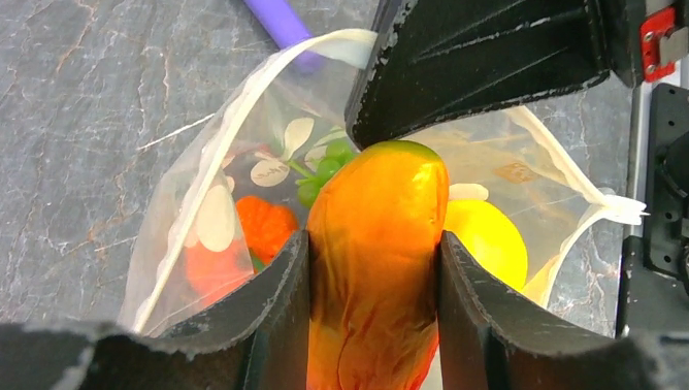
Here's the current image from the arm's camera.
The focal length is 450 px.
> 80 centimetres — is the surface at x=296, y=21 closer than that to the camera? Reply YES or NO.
YES.
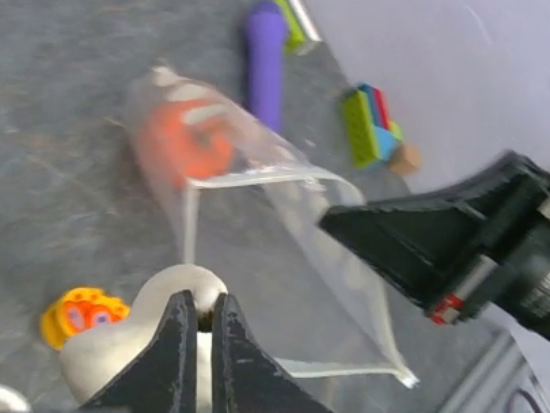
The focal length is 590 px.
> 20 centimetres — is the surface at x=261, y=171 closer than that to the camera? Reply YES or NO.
NO.
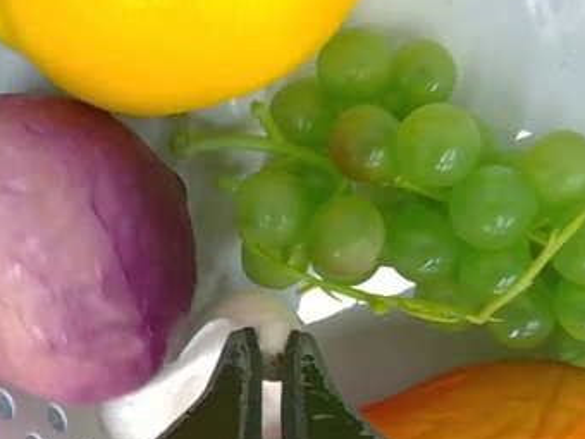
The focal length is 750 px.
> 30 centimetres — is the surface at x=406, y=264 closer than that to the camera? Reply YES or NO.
YES.
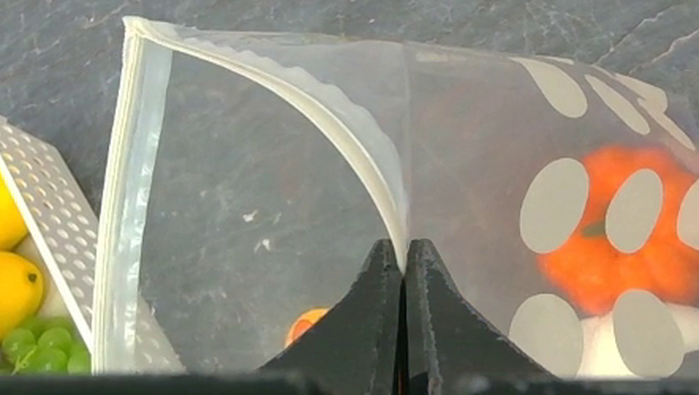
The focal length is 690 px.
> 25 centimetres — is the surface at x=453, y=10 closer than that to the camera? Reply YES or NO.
NO.
